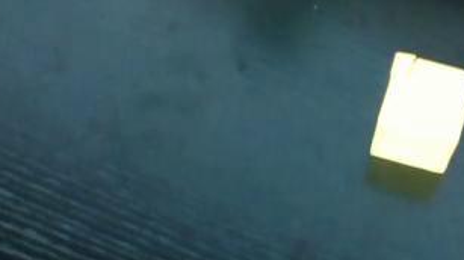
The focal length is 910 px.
Operator: Would the yellow cube at (422, 114) make it through a 2 cm-wide passage? Answer yes or no.
Robot: No
